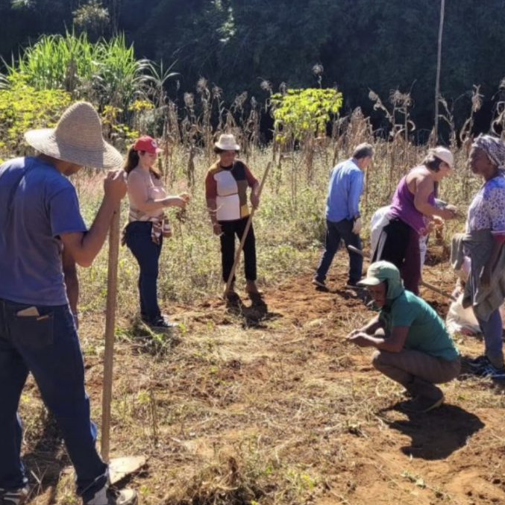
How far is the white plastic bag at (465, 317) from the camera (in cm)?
588.3
